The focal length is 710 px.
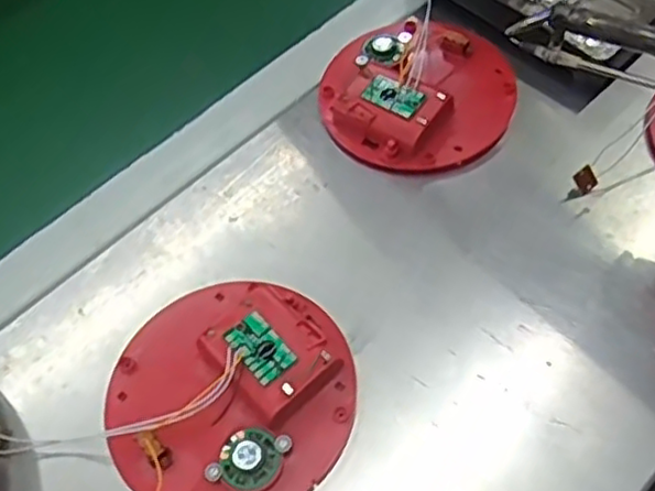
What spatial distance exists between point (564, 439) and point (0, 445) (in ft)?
0.90

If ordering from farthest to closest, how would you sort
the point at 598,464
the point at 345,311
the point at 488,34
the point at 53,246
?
the point at 488,34, the point at 53,246, the point at 345,311, the point at 598,464

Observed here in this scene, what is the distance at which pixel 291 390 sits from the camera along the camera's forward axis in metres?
0.34

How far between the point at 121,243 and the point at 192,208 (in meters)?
0.04

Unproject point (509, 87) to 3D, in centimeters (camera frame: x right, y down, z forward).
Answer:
(11.4, -9.9, 44.4)

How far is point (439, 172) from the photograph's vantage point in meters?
0.42

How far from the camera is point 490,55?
463 millimetres

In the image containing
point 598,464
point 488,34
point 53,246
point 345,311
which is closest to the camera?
point 598,464

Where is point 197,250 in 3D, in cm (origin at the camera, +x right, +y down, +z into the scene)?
(-7.4, 0.3, 41.3)

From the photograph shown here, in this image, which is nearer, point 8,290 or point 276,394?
point 276,394

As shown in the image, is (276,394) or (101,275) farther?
(101,275)

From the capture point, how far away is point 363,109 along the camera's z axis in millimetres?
430

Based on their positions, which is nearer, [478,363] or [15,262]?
[478,363]

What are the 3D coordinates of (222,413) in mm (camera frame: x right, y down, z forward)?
(-50, 82, 351)

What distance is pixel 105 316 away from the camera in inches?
15.65

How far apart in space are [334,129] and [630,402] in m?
0.23

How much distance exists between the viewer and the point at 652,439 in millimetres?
335

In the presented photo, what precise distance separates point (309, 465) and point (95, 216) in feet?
0.68

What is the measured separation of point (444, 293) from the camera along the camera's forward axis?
38.2 centimetres

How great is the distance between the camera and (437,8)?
49.9 cm

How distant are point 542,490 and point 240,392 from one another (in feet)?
0.49

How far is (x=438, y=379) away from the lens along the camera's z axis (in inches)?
14.10

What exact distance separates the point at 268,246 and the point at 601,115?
0.24 metres
